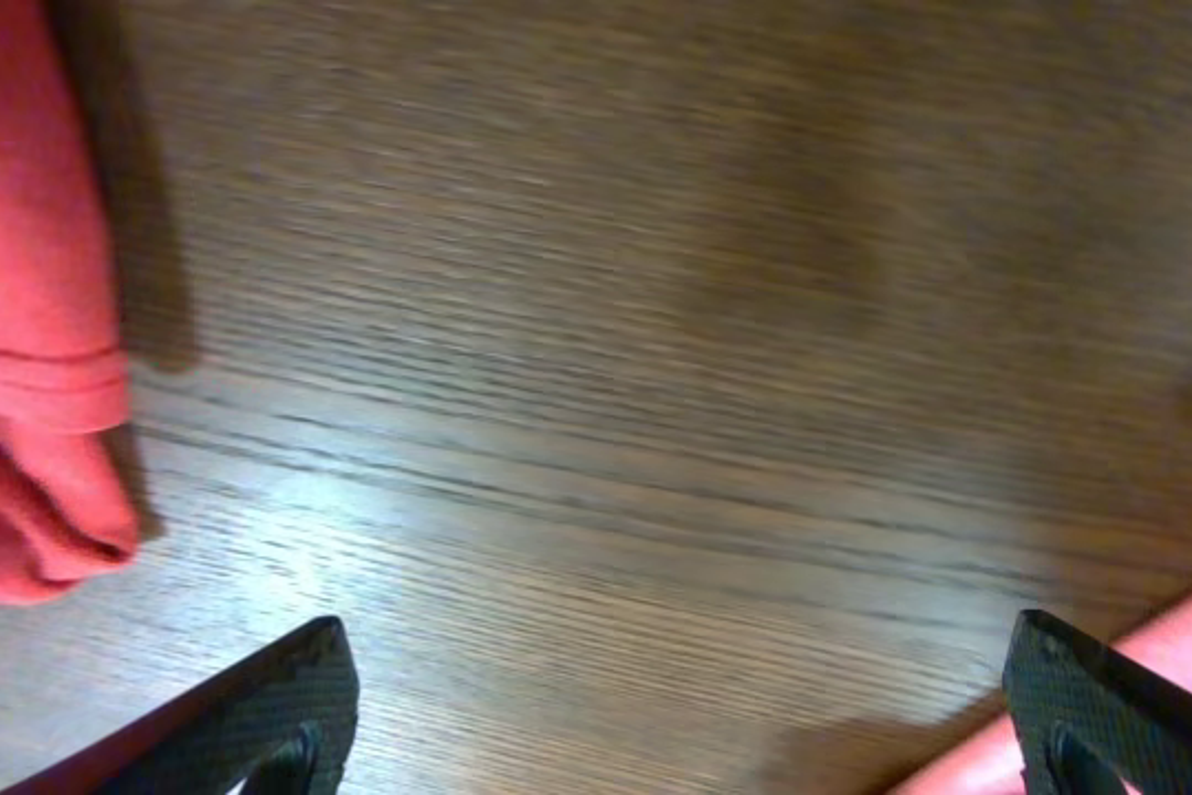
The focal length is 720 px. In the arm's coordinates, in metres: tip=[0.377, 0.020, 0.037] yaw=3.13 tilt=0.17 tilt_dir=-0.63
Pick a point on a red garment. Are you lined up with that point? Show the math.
Red garment: pixel (54, 509)
Going straight down, the gripper lands at: (715, 492)
Offset right in the picture: about -0.140 m
Offset up in the picture: about -0.012 m
Picture right, in the arm's axes = (cos(yaw), sin(yaw)) = (cos(3.13), sin(3.13)) = (-1.000, 0.012)
Picture up, in the arm's axes = (-sin(yaw), cos(yaw)) = (-0.012, -1.000)
Move = offset right * picture right + offset up * picture up = -0.140 * (-1.000, 0.012) + (-0.012) * (-0.012, -1.000) = (0.140, 0.010) m
New position = tip + move = (0.377, 0.020) + (0.140, 0.010) = (0.517, 0.030) m
Distance to move = sqrt(0.140^2 + 0.010^2) = 0.140 m
Lined up (within 0.02 m)? 0.140 >= 0.02, so no
